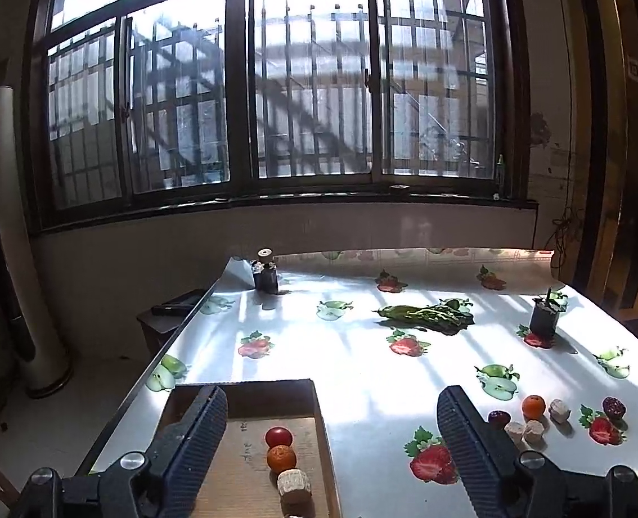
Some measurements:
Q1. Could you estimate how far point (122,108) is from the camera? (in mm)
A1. 1430 mm.

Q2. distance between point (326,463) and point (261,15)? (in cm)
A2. 172.6 cm.

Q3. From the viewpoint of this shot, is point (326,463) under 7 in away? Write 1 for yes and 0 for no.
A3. 0

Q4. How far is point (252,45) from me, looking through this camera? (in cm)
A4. 137.5 cm.

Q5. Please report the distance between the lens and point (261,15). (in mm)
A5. 1324 mm.

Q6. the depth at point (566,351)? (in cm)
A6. 50.0 cm.

